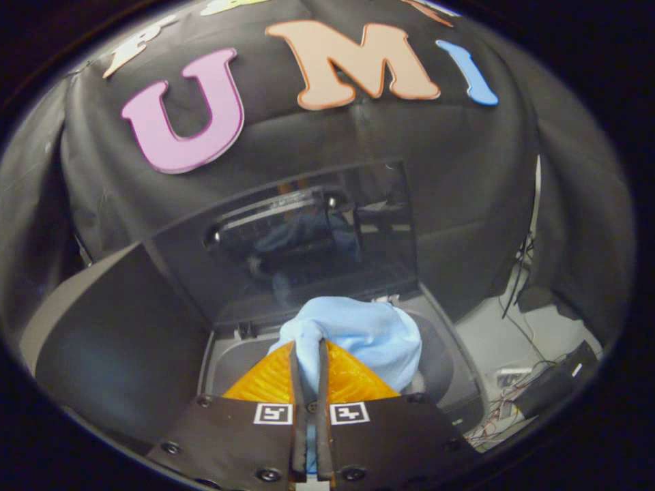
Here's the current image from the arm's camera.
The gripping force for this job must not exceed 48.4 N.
Q1. How far is point (251,309) from where the picture was taken? [centimetres] Roughly is fine. Number only.
A1. 32

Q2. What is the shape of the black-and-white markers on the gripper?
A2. Roughly square

Q3. What's the z-distance of the point at (224,358) from the camera? [centimetres] Roughly is fine. Number only.
A3. 28

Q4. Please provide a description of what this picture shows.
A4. A wide-angle view shows a gripper with orange fingers at a light blue cloth over a dark container with a raised, glossy lid, in front of black fabric bearing colourful letters.

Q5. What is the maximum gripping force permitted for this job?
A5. The maximum permitted gripping force is 48.4 N.

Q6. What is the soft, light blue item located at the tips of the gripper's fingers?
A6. It is a piece of cloth.

